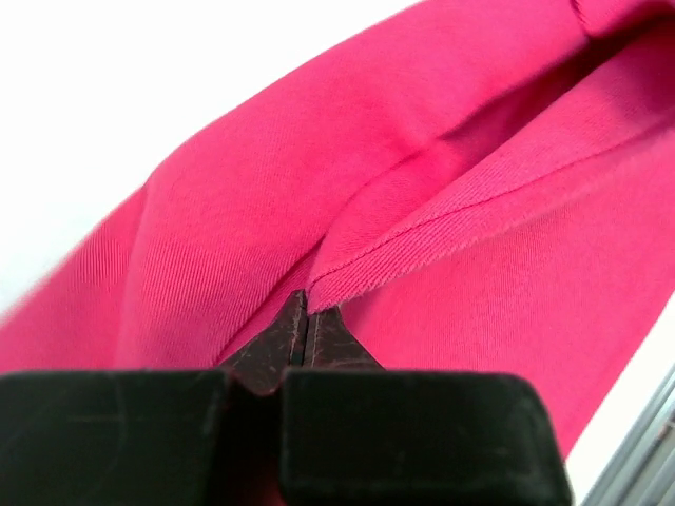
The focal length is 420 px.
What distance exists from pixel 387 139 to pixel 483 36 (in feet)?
0.207

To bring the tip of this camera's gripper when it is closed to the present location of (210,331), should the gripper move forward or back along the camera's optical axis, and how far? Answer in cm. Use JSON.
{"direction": "forward", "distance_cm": 3.0}

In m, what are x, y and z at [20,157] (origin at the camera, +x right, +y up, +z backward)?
(-0.156, 0.050, -0.206)

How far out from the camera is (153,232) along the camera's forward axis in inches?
6.93

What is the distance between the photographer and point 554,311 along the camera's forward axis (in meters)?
0.255

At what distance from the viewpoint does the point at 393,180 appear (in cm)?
19.2

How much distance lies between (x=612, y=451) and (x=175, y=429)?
1.192 ft

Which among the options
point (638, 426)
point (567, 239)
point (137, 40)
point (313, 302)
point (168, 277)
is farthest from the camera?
point (638, 426)

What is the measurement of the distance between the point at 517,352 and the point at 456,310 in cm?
5.1

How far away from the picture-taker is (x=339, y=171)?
0.189 m

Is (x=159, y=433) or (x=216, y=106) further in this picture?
(x=216, y=106)

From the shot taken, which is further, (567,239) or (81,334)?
(567,239)

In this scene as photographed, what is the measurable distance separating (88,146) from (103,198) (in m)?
0.027

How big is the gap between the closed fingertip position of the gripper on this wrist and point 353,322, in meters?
0.083

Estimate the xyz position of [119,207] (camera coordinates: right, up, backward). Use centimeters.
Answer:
(-10.6, 2.5, -20.8)

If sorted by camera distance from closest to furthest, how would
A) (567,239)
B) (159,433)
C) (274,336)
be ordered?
1. (159,433)
2. (274,336)
3. (567,239)

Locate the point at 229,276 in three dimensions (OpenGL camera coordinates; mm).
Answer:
(-42, -8, -175)

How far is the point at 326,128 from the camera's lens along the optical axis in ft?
0.607

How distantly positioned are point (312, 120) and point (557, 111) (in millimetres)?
106

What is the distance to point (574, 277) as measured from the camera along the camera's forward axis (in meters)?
0.254

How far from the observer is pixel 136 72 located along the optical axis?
0.206 metres

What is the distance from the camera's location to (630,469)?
0.301m

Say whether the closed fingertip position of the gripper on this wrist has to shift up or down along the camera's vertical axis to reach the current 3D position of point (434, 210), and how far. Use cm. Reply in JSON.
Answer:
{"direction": "up", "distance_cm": 3.4}

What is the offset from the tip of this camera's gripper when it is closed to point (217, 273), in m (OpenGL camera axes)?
(-0.042, 0.010, -0.025)

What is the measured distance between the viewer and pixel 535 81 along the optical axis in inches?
8.14

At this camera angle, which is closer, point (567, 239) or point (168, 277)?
point (168, 277)

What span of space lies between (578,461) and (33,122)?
39.9 cm
